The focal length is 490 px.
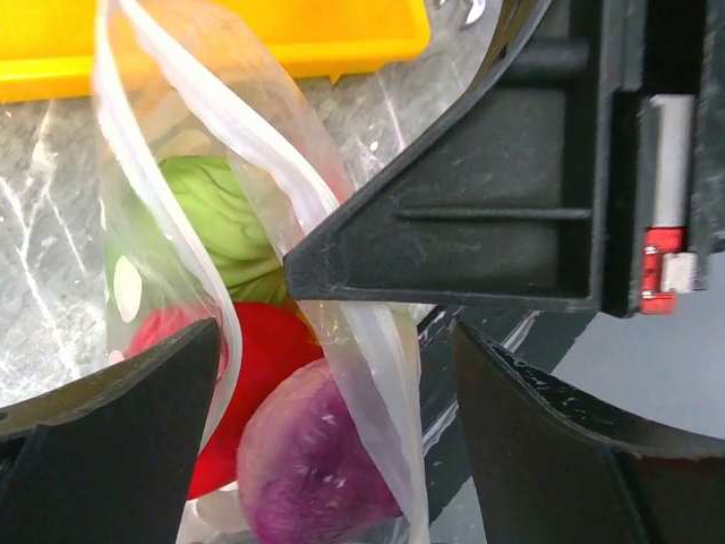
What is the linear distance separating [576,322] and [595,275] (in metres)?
0.372

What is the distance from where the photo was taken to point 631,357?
48.2 cm

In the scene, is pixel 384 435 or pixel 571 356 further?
pixel 571 356

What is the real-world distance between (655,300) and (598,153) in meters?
0.036

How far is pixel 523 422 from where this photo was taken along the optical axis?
3.39 inches

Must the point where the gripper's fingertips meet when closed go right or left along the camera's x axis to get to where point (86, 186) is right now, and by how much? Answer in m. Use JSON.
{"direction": "left", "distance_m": 0.173}

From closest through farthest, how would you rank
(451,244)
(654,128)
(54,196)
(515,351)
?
(654,128)
(451,244)
(54,196)
(515,351)

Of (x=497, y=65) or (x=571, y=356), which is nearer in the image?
(x=497, y=65)

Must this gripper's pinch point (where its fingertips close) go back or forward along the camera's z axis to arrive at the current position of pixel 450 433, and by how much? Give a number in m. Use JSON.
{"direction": "forward", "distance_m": 0.250}

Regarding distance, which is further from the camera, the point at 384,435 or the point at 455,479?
the point at 455,479

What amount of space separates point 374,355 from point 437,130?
0.219ft

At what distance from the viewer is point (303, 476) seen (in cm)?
16.2

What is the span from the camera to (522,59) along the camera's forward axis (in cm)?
11.7

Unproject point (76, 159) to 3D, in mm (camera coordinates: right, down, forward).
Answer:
(-188, -74, 316)

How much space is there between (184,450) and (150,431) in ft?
0.071

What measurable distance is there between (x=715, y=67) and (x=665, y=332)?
0.476 meters

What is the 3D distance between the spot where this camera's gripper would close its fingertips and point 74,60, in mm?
233

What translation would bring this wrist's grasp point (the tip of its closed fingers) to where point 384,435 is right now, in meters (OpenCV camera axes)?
(0.015, 0.034, 0.006)

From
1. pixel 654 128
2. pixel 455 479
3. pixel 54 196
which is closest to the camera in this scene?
pixel 654 128

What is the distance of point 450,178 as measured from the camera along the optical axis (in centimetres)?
12.8

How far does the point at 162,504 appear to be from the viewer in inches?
4.13

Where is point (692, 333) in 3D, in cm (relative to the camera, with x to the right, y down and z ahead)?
(35.1, 6.6, 51.9)

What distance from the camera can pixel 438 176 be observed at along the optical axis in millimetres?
128

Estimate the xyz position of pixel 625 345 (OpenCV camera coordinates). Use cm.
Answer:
(25.9, 7.2, 48.0)

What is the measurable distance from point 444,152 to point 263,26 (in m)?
0.302

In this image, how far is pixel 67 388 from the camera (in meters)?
0.092

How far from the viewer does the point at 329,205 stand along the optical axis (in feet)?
0.460
